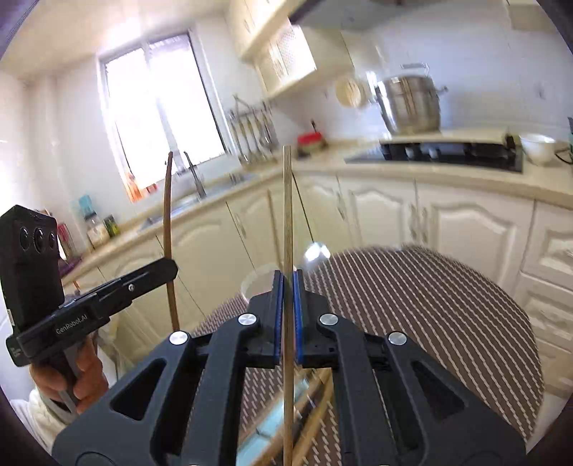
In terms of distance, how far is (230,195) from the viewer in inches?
45.26

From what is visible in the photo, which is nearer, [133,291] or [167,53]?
[133,291]

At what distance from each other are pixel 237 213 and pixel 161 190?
29.66 inches

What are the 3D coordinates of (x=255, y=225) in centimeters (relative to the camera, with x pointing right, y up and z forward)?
(-18.6, -2.1, 124.8)

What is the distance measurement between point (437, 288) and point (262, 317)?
316 millimetres

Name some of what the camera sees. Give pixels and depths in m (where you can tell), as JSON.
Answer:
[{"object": "light blue utensil", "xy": [271, 427]}, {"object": "round table", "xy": [448, 305], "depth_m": 0.241}]

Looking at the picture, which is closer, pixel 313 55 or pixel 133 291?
pixel 133 291

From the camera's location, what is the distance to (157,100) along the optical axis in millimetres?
1348

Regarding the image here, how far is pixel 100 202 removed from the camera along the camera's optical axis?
47.63 inches

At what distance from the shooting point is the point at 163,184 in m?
1.462

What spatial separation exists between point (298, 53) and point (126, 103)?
4.575 ft

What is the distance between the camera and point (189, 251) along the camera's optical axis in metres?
1.098

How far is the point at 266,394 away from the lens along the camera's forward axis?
21.6cm

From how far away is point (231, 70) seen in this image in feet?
4.849

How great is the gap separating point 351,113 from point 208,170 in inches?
44.77

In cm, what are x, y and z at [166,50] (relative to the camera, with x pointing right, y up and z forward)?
(-106.3, 149.7, 126.7)

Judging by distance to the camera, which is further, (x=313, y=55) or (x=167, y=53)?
(x=167, y=53)

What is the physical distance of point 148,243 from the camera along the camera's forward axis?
3.242 ft
